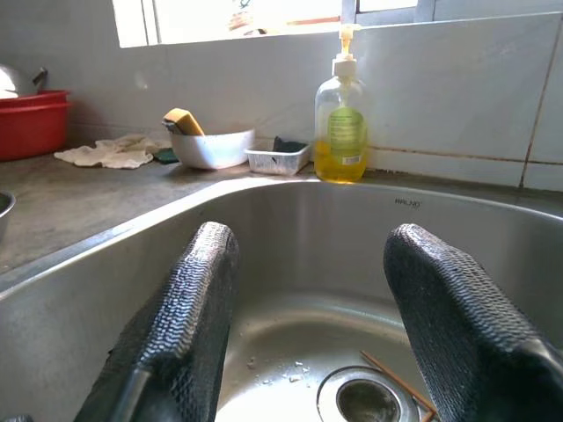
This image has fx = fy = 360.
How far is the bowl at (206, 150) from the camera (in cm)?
53.7
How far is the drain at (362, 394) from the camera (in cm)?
40.0
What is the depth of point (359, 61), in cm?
46.0
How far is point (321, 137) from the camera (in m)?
0.45
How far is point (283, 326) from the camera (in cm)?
48.0
